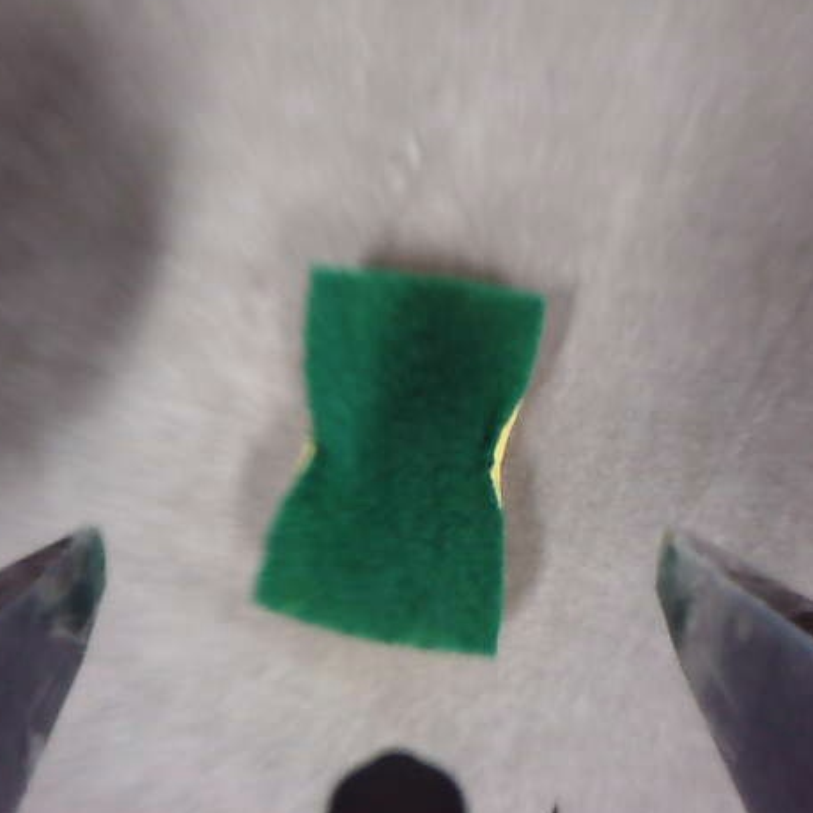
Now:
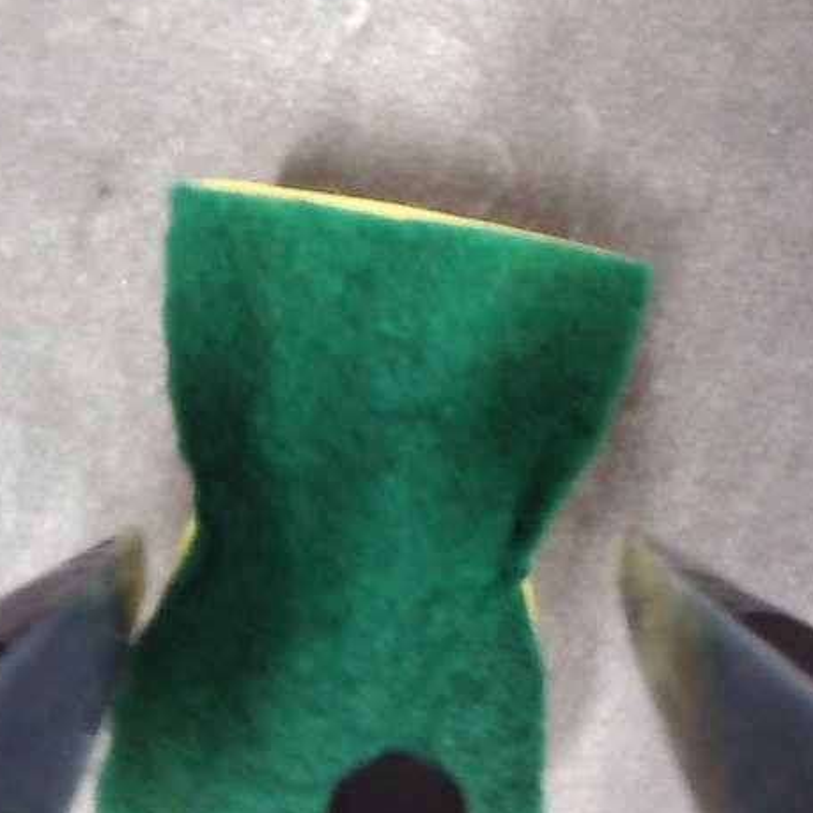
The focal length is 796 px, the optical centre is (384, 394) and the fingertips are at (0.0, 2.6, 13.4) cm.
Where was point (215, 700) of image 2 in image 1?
[323, 526]
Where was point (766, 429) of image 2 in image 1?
[634, 402]
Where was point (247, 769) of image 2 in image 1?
[341, 560]
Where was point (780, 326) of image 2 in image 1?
[638, 345]
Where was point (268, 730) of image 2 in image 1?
[353, 539]
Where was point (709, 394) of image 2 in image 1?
[599, 382]
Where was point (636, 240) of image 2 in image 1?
[552, 299]
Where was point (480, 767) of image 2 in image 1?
[466, 561]
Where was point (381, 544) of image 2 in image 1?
[413, 434]
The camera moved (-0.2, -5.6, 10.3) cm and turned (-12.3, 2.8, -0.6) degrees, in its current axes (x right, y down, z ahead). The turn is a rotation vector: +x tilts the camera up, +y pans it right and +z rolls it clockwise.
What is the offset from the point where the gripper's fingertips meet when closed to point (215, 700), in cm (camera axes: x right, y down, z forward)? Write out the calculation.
Match in image 1: (323, 526)
Lens distortion: small
Corrected for the turn = (323, 526) rotated by (12.3, -2.8, 0.6) degrees = (284, 353)
Disparity in y = 353 − 700 = -347 px
Pixels from centre = 353 − 394 = -41 px
Depth = (focal length × move down − pixels from centre × move ahead) ÷ disparity = (796 × (-5.6) − (-41) × 10.3) ÷ (-347) = (-4457.6 − (-422.3)) ÷ (-347) = -4035.3 ÷ (-347) = 11.6 cm
Right of the camera = (x − centre x) × depth ÷ focal length = (215 − 384) × 11.6 ÷ 796 = -2.5 cm
Down from the camera = (y − centre y) × depth ÷ focal length = (700 − 394) × 11.6 ÷ 796 = 4.5 cm
From the fingertips = (right, down, depth) − fingertips = (-2.5, 4.5, 11.6) − (0.0, 2.6, 13.4) = (-2.5, 1.9, -1.8) cm
If I closed now, would that point be between the fingertips? maybe
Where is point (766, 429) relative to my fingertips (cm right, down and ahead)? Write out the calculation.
Match in image 1: (634, 402)
Lens distortion: small
Corrected for the turn = (634, 402) rotated by (12.3, -2.8, 0.6) degrees = (597, 232)
Disparity in y = 232 − 429 = -197 px
Pixels from centre = 232 − 394 = -162 px
Depth = (focal length × move down − pixels from centre × move ahead) ÷ disparity = (796 × (-5.6) − (-162) × 10.3) ÷ (-197) = (-4457.6 − (-1668.6)) ÷ (-197) = -2789 ÷ (-197) = 14.2 cm
Right of the camera = (x − centre x) × depth ÷ focal length = (766 − 384) × 14.2 ÷ 796 = 6.8 cm
Down from the camera = (y − centre y) × depth ÷ focal length = (429 − 394) × 14.2 ÷ 796 = 0.6 cm
From the fingertips = (right, down, depth) − fingertips = (6.8, 0.6, 14.2) − (0.0, 2.6, 13.4) = (6.8, -2.0, 0.8) cm
If I closed now, would that point be between the fingertips? no
